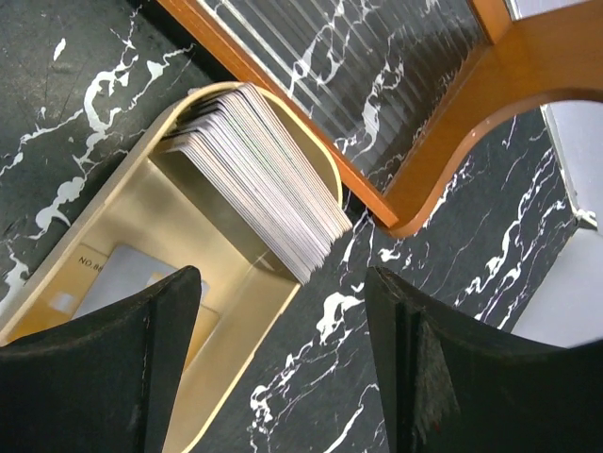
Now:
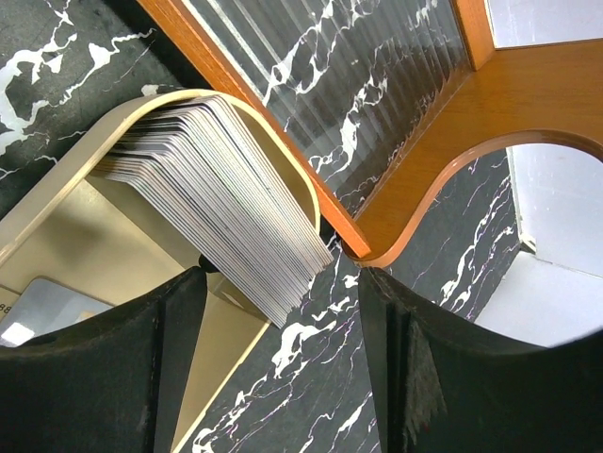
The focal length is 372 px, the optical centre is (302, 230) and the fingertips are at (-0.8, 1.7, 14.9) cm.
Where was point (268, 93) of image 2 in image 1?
[291, 87]
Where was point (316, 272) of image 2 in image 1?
[336, 235]
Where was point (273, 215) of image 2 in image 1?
[297, 180]
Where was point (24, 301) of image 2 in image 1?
[111, 263]
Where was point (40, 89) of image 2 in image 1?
[115, 99]
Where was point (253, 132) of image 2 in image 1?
[277, 113]
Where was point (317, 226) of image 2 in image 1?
[339, 196]
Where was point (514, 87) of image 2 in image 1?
[533, 53]
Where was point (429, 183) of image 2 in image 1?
[450, 154]
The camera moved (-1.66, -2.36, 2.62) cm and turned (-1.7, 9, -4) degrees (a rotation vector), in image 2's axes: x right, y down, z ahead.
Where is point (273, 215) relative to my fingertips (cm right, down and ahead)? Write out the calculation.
In image 1: (297, 180)
Lens distortion: small
With the camera's turn undone = (297, 180) rotated by (1.7, -9, 4) degrees = (242, 166)
Shift in y = 166 - 215 = -49 px
Pixels from centre = 166 - 230 = -64 px
Depth = (focal length * move down - pixels from centre * move ahead) / shift = (372 * (-2.36) - (-64) * 2.62) / (-49) = (-877.92 - (-167.68)) / (-49) = -710.24 / (-49) = 14.5 cm
Right of the camera = (x - centre x) * depth / focal length = (273 - 302) * 14.5 / 372 = -1.1 cm
Down from the camera = (y - centre y) * depth / focal length = (215 - 230) * 14.5 / 372 = -0.6 cm
Offset = (right, down, depth) - fingertips = (-1.1, -0.6, 14.5) - (-0.8, 1.7, 14.9) = (-0.3, -2.3, -0.4) cm
Between the fingers? maybe
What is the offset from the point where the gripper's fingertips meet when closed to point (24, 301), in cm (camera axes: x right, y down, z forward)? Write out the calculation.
In image 1: (111, 263)
Lens distortion: small
With the camera's turn undone = (111, 263) rotated by (1.7, -9, 4) degrees = (29, 238)
Shift in y = 238 - 301 = -63 px
Pixels from centre = 238 - 230 = 8 px
Depth = (focal length * move down - pixels from centre * move ahead) / shift = (372 * (-2.36) - 8 * 2.62) / (-63) = (-877.92 - 20.96) / (-63) = -898.88 / (-63) = 14.3 cm
Right of the camera = (x - centre x) * depth / focal length = (24 - 302) * 14.3 / 372 = -10.7 cm
Down from the camera = (y - centre y) * depth / focal length = (301 - 230) * 14.3 / 372 = 2.7 cm
Offset = (right, down, depth) - fingertips = (-10.7, 2.7, 14.3) - (-0.8, 1.7, 14.9) = (-9.9, 1.0, -0.6) cm
Between the fingers? no
